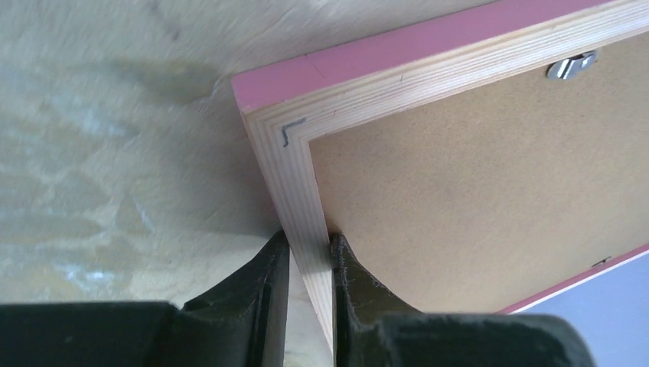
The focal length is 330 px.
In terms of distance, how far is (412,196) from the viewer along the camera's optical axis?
151 mm

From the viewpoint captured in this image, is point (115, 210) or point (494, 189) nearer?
point (115, 210)

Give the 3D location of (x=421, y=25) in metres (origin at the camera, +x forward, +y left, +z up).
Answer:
(0.101, -0.028, 0.050)

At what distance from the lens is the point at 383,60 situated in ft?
0.31

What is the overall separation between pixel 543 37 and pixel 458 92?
0.03 meters

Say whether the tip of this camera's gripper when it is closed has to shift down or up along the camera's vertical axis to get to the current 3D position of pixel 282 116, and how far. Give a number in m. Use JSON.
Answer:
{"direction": "up", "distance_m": 0.044}

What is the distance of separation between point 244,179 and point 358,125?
0.05 meters

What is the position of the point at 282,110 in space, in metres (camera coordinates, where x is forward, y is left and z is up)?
(0.090, 0.013, 0.021)

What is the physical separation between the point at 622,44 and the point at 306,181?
0.449 ft

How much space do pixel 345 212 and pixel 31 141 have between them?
4.21 inches

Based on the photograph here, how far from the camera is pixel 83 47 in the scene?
0.251ft

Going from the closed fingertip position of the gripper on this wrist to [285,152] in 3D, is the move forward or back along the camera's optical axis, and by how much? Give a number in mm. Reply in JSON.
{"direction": "back", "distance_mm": 47}

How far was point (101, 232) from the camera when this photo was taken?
114mm

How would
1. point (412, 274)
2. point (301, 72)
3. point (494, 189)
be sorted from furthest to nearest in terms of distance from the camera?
point (412, 274) → point (494, 189) → point (301, 72)

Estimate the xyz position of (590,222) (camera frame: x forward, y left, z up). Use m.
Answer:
(0.251, -0.201, -0.028)

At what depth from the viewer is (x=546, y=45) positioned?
0.353ft

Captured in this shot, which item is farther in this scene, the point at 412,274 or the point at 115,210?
the point at 412,274

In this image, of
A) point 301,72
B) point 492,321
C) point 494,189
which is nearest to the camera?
point 492,321

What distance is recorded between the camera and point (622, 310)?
0.45 m

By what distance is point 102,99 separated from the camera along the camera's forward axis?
0.09m

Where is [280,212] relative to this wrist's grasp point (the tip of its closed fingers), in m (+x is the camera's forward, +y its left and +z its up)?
(-0.029, 0.010, 0.015)

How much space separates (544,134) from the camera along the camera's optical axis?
151 mm

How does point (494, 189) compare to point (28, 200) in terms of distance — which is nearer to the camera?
point (28, 200)

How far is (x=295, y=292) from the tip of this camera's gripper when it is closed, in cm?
5.7

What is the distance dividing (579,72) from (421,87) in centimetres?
8.1

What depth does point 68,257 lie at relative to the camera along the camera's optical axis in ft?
0.38

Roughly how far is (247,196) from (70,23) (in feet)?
0.24
